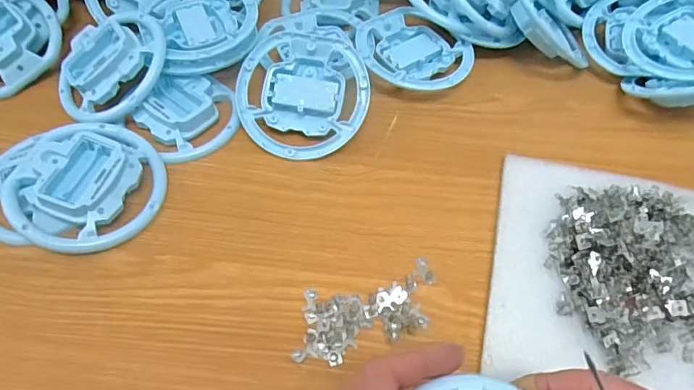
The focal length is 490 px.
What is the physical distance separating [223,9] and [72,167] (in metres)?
0.201

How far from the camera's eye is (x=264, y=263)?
0.333 m

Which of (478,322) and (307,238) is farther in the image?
(307,238)

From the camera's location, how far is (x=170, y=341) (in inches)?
11.85

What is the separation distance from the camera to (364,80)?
39.0 centimetres

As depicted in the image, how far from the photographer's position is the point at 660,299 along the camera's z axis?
30.8cm

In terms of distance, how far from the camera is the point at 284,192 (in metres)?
0.370

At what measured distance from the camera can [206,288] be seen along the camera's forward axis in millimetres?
321

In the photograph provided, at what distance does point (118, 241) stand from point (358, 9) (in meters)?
0.316

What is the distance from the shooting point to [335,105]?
0.393 m

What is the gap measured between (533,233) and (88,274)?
0.304 metres

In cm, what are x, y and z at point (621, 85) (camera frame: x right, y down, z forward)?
(24.6, -9.8, 43.8)

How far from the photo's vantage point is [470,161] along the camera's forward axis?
0.393 meters

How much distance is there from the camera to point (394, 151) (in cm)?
39.6

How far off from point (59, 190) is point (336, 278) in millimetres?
198

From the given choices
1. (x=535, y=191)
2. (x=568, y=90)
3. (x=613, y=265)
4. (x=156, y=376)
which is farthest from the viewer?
(x=568, y=90)

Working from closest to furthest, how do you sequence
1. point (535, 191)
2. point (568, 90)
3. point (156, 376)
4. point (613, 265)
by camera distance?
point (156, 376) < point (613, 265) < point (535, 191) < point (568, 90)

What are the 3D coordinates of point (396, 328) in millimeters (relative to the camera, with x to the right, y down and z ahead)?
(30, 82, 300)

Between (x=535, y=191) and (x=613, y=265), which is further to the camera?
(x=535, y=191)

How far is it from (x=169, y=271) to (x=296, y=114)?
0.158 meters

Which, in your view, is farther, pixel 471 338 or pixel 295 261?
pixel 295 261

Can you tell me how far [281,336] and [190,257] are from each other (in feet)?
0.282

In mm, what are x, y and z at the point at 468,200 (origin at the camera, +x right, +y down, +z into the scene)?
(92, 4, 369)
